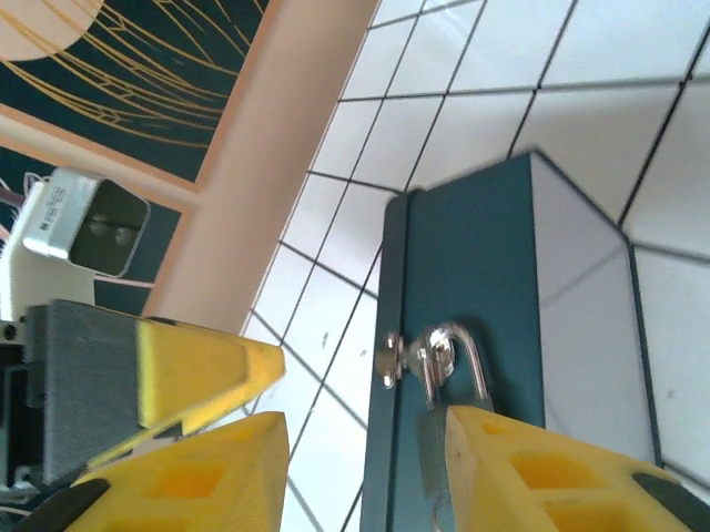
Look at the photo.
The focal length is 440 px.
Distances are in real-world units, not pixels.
Estimate the distance that separates the point at column 375, row 105 and the point at column 294, row 52.

7 inches

For the point at column 611, row 360 and the point at column 589, row 403, which is farther from the camera?

the point at column 611, row 360

Is the distance from the camera to the point at column 294, row 52 greater than the distance to the point at column 112, row 200?

yes

Checking: how far is the point at column 131, row 156 from my camera right now?

21 inches

Give me the direct distance from the point at column 131, row 156 to the point at column 112, row 200.

15 inches

Could you estimate how far the point at column 375, row 105 is from the camera?

20 inches

Give the depth of the point at column 626, row 245 relative to the camera.

10 inches

